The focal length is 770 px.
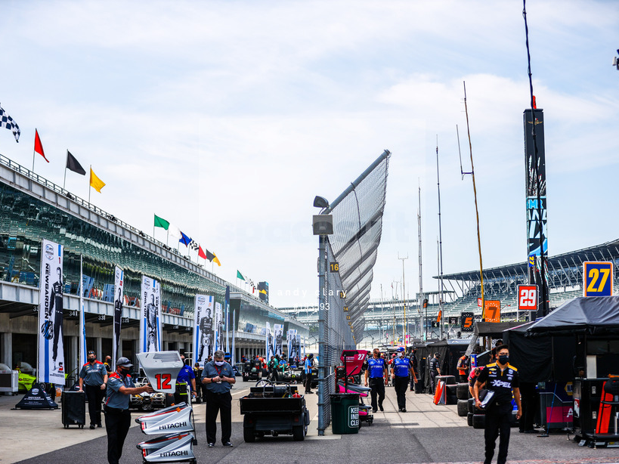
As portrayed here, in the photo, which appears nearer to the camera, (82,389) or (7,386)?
(82,389)

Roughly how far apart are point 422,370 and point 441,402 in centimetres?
1197

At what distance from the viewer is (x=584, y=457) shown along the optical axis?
11.3 m

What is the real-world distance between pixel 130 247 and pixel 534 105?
38854 millimetres

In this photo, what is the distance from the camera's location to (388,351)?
72725mm

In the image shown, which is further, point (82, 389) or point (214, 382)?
point (82, 389)

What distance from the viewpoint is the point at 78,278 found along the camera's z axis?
4627 centimetres

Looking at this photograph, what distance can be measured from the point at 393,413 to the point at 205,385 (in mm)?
8686

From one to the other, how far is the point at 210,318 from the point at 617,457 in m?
27.3

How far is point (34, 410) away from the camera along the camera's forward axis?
80.0 ft

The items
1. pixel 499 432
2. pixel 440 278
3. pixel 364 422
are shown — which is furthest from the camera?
pixel 440 278

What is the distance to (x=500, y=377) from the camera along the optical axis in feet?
34.3

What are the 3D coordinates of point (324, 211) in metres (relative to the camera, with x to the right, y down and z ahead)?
(0.31, -0.42, 15.76)

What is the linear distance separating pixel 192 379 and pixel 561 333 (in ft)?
40.8

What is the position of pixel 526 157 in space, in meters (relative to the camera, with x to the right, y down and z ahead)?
(8.10, -2.78, 28.88)

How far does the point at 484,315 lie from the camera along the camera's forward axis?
2745 centimetres

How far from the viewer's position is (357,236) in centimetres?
1814

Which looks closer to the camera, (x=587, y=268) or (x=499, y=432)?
(x=499, y=432)

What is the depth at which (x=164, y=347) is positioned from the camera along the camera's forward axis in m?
75.5

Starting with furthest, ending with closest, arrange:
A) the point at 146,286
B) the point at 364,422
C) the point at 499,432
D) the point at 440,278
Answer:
the point at 440,278, the point at 146,286, the point at 364,422, the point at 499,432

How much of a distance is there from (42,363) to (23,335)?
2855 centimetres

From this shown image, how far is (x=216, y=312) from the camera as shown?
45.1 metres

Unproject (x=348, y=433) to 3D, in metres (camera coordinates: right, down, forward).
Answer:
(0.79, 4.12, 15.84)
